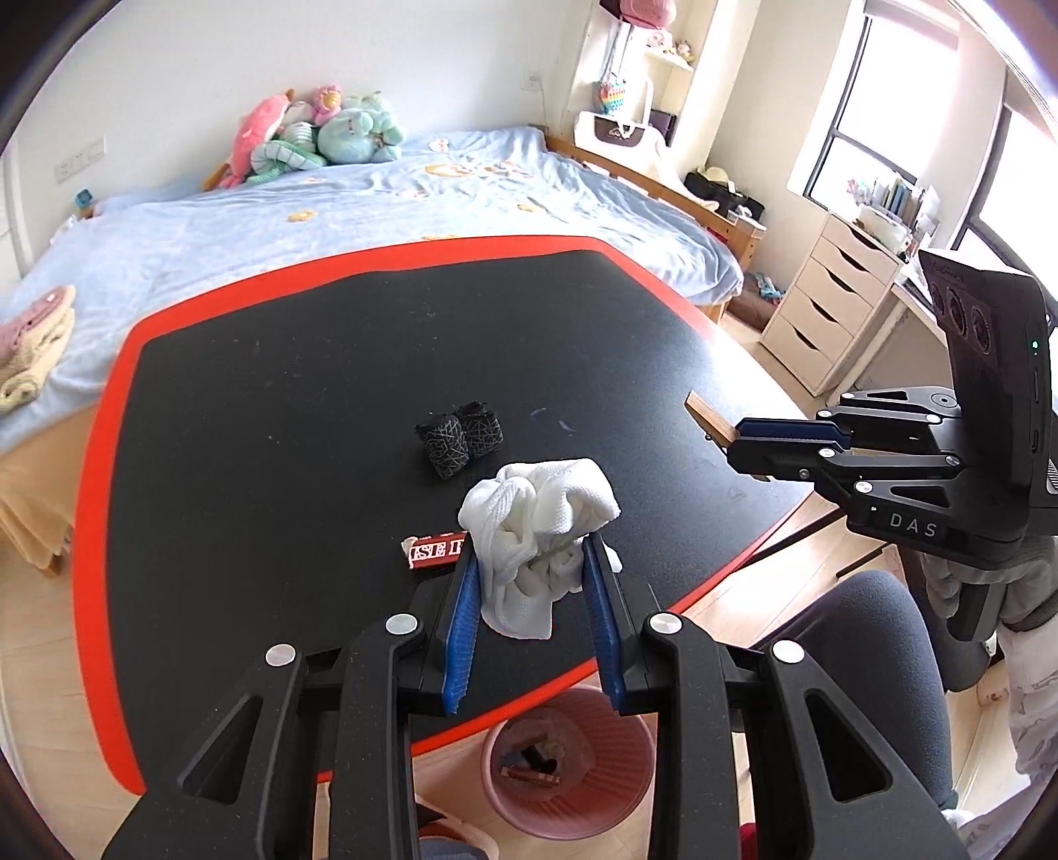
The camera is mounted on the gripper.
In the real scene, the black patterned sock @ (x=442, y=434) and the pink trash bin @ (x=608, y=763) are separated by 53.5 centimeters, point to point.
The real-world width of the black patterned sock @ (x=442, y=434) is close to 2.7 centimeters.
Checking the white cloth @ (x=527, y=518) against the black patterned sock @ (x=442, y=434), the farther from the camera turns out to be the black patterned sock.
